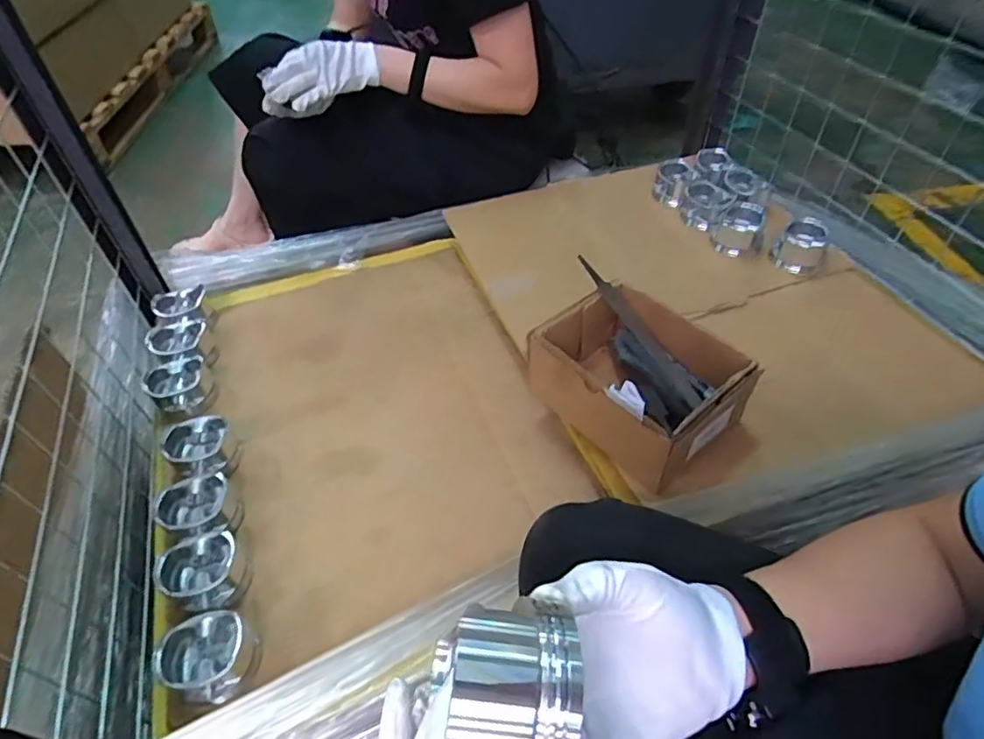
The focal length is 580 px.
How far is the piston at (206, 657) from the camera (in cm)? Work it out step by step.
Edge pixels: (153, 657), (260, 657)
True size ≈ 9.9 cm
Apparent size = 260 − 153 = 107 px
Depth = focal length × true size ÷ apparent size = 580 × 9.9 ÷ 107 = 53.7 cm
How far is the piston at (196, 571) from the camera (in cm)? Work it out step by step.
Edge pixels: (153, 571), (252, 571)
True size ≈ 10.2 cm
Apparent size = 252 − 153 = 99 px
Depth = focal length × true size ÷ apparent size = 580 × 10.2 ÷ 99 = 59.8 cm
